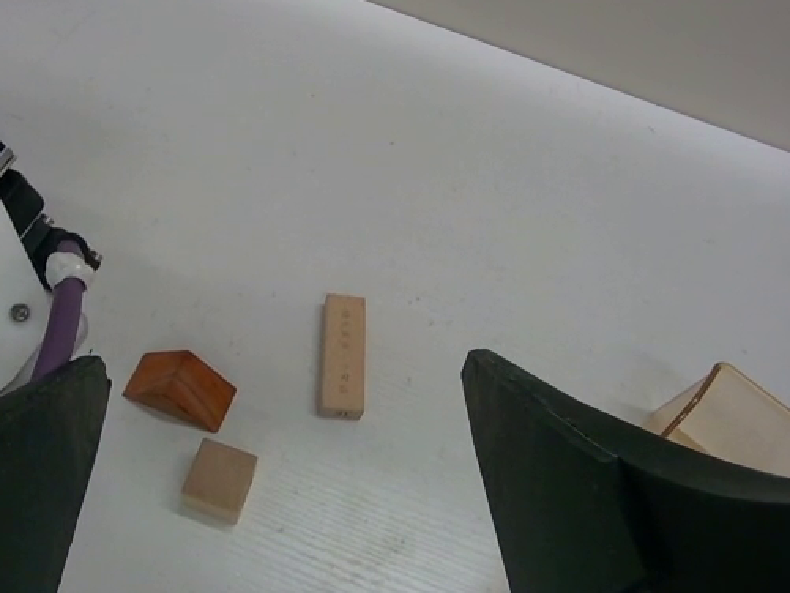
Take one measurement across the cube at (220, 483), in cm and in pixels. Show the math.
True span: about 3.1 cm
Opposite edges: (187, 471), (246, 493)
Span in pixels = sqrt((246 - 187)^2 + (493 - 471)^2) = 63 px
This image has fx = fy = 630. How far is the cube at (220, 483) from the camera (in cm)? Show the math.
Distance = focal length * true span / span in pixels = 630 * 3.1 / 63 = 31.0 cm
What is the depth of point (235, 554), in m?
0.318
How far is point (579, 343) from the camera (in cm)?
40.6
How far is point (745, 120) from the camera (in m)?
0.527
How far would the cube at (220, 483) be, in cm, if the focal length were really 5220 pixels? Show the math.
Distance = focal length * true span / span in pixels = 5220 * 3.1 / 63 = 256.9 cm
